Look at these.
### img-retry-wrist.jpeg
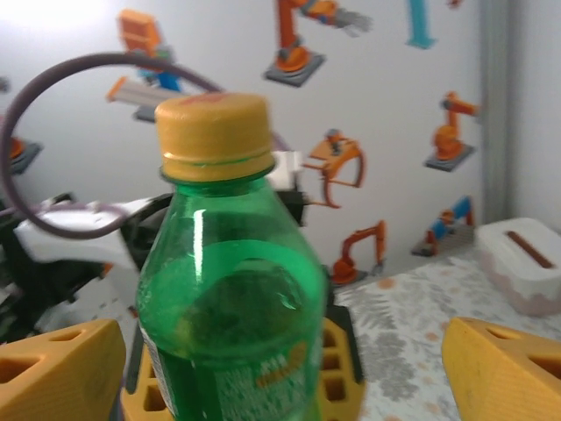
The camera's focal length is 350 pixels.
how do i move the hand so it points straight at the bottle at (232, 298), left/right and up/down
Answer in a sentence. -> Aiming the tool tip at the bottle at (232, 298) without moving forward requires 1.3 centimetres left and 1.2 centimetres up.
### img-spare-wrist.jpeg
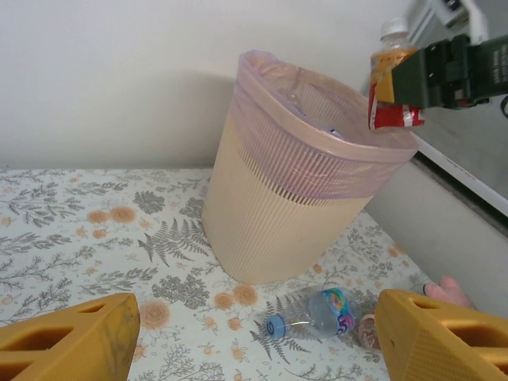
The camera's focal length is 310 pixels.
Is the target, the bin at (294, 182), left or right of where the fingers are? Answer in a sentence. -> Compared with the jaws, the bin at (294, 182) is off to the right.
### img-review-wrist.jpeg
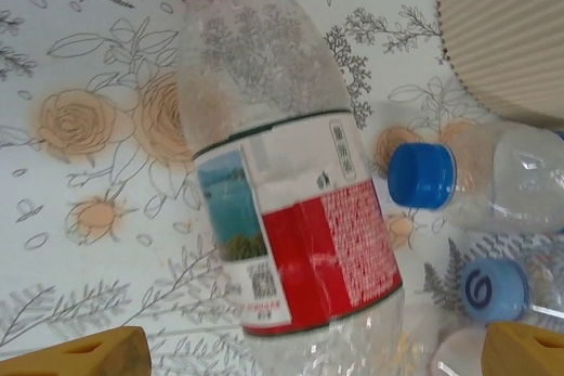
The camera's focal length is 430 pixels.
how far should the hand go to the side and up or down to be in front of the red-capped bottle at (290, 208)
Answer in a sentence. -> To point right at the red-capped bottle at (290, 208), I need to shift 0.8 centimetres left and 0.8 centimetres up.
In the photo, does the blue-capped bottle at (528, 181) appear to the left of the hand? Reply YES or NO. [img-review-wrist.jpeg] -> NO
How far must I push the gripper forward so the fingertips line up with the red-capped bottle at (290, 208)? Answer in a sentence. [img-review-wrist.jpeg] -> Projected onto the approach axis, the distance from the fingertips to the red-capped bottle at (290, 208) comes to 4.8 centimetres.
